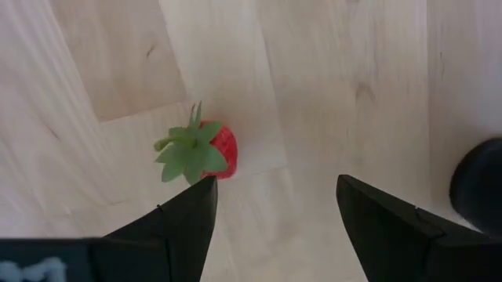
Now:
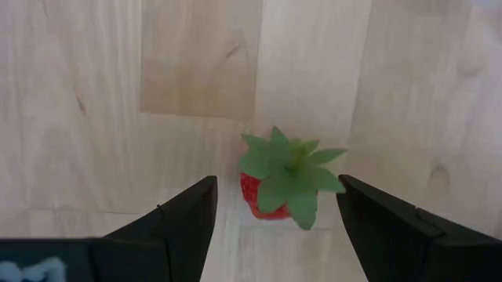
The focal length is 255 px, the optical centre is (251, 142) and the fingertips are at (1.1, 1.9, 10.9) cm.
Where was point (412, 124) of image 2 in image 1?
[324, 58]
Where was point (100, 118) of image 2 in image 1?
[72, 138]
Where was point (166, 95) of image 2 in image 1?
[114, 103]
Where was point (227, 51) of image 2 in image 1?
[146, 51]
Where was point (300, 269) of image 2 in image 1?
[274, 204]
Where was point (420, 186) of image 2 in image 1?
[350, 108]
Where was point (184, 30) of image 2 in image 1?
[105, 47]
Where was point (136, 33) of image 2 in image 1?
[70, 63]
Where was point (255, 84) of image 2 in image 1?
[178, 69]
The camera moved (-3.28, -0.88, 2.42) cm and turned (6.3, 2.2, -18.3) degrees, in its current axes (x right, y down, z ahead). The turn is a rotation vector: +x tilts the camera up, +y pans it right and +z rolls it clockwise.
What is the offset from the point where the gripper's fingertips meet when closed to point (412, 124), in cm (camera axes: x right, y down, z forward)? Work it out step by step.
In image 1: (324, 58)
Lens distortion: small
Corrected for the turn = (324, 58) rotated by (-6.3, -2.2, 18.3) degrees = (329, 113)
Parallax in x = 329 - 412 = -83 px
Pixels from centre = 329 - 251 = 78 px
Depth = (focal length * move right - pixels from centre * move ahead) / parallax = (255 * (-3.28) - 78 * 2.42) / (-83) = (-836.4 - 188.76) / (-83) = -1025.16 / (-83) = 12.4 cm
Right of the camera = (x - centre x) * depth / focal length = (412 - 251) * 12.4 / 255 = 7.8 cm
Down from the camera = (y - centre y) * depth / focal length = (124 - 142) * 12.4 / 255 = -0.9 cm
From the fingertips = (right, down, depth) - fingertips = (7.8, -0.9, 12.4) - (1.1, 1.9, 10.9) = (6.7, -2.8, 1.5) cm
Between the fingers? no
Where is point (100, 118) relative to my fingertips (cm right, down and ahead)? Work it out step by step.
In image 1: (72, 138)
Lens distortion: small
Corrected for the turn = (72, 138) rotated by (-6.3, -2.2, 18.3) degrees = (65, 107)
Parallax in x = 65 - 100 = -35 px
Pixels from centre = 65 - 251 = -186 px
Depth = (focal length * move right - pixels from centre * move ahead) / parallax = (255 * (-3.28) - (-186) * 2.42) / (-35) = (-836.4 - (-450.12)) / (-35) = -386.28 / (-35) = 11.0 cm
Right of the camera = (x - centre x) * depth / focal length = (100 - 251) * 11.0 / 255 = -6.5 cm
Down from the camera = (y - centre y) * depth / focal length = (118 - 142) * 11.0 / 255 = -1.0 cm
From the fingertips = (right, down, depth) - fingertips = (-6.5, -1.0, 11.0) - (1.1, 1.9, 10.9) = (-7.6, -2.9, 0.1) cm
Between the fingers? no
